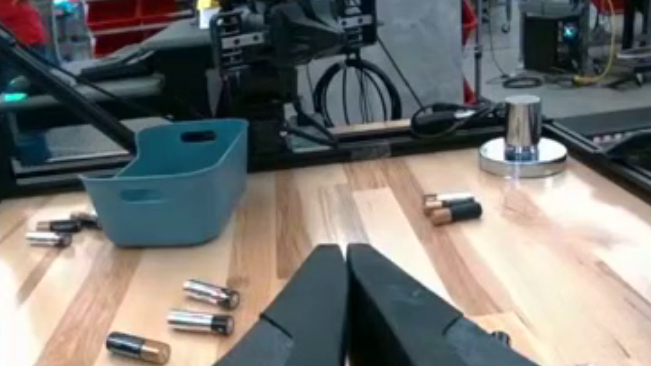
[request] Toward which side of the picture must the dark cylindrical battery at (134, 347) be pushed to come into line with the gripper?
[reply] Right.
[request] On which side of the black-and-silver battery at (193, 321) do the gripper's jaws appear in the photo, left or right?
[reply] Right.
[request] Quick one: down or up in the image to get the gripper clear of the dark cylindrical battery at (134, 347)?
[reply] Up.
